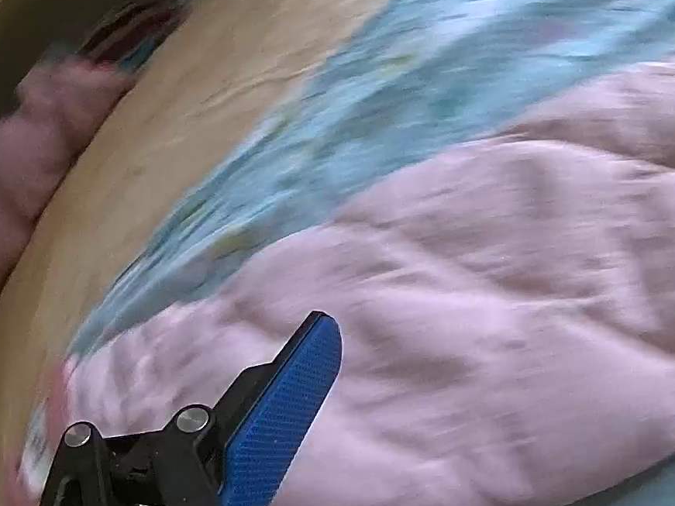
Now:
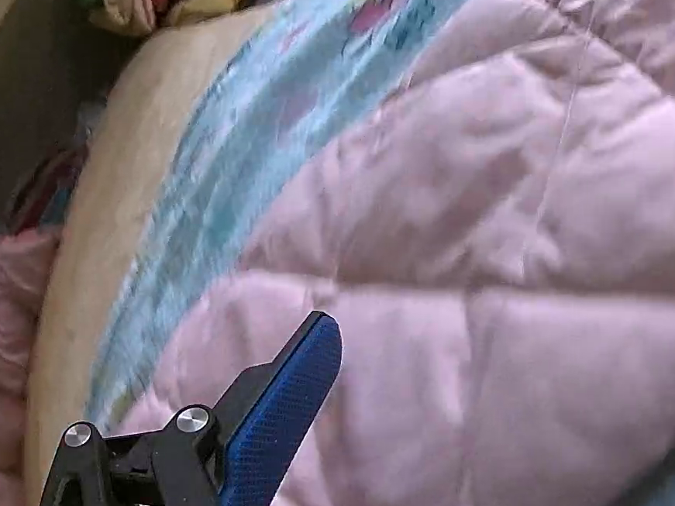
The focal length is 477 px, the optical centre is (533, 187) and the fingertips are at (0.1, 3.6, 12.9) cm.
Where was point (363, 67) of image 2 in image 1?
[641, 23]
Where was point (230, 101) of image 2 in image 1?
[444, 6]
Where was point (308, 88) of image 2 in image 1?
[565, 21]
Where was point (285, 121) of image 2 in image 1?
[536, 39]
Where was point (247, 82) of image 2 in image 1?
out of view
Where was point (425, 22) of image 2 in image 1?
out of view
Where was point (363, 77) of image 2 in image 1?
[644, 30]
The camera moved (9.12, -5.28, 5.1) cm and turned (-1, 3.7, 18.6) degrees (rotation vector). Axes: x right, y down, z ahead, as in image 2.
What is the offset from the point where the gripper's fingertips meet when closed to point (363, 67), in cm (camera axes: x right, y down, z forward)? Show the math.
In image 1: (641, 23)
Lens distortion: too large to triangulate
Estimated depth: about 18.9 cm
Right of the camera: about -7.2 cm
Down from the camera: about -5.1 cm
From the fingertips = (right, down, depth) - fingertips = (-7.2, -5.1, 18.9) - (0.1, 3.6, 12.9) = (-7.3, -8.7, 6.0) cm
Would the fingertips close on that exact spot? no
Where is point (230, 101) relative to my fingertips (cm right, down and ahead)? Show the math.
In image 1: (444, 6)
Lens distortion: too large to triangulate
Estimated depth: about 26.6 cm
Right of the camera: about -20.1 cm
Down from the camera: about -5.7 cm
From the fingertips = (right, down, depth) - fingertips = (-20.1, -5.7, 26.6) - (0.1, 3.6, 12.9) = (-20.2, -9.3, 13.7) cm
Would the fingertips close on that exact spot? no
